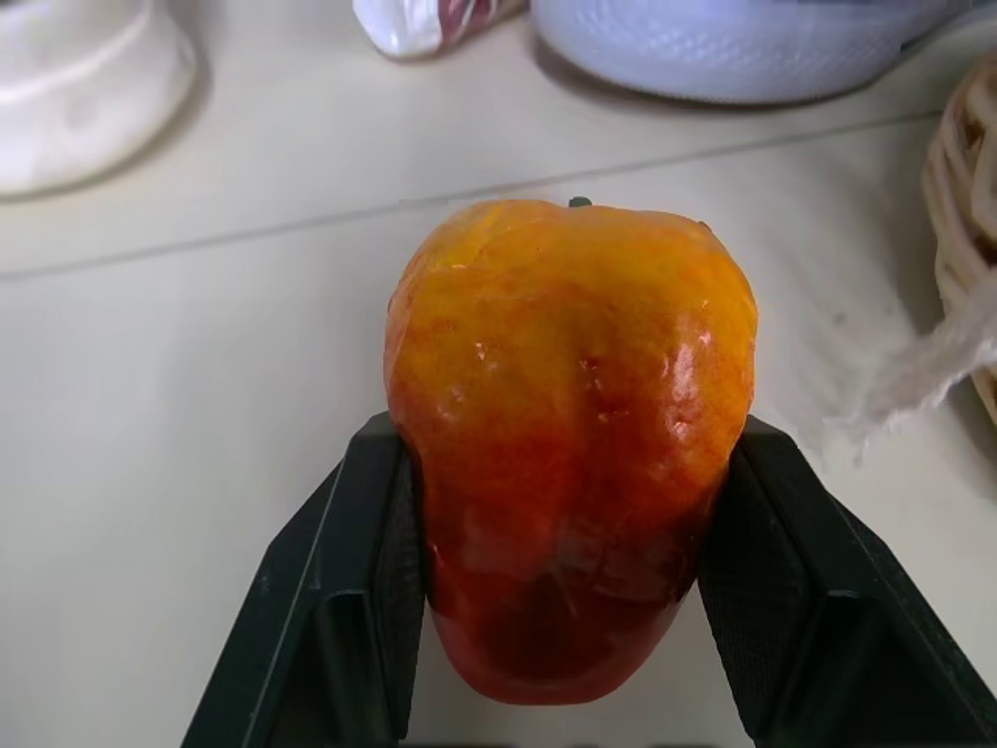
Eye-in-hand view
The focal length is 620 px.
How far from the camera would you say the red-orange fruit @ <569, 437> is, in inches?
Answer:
The red-orange fruit @ <569, 437> sits about 2.7 inches away.
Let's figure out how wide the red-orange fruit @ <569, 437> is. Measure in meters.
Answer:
Maybe 0.038 meters.
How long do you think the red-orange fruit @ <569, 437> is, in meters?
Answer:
About 0.066 meters.
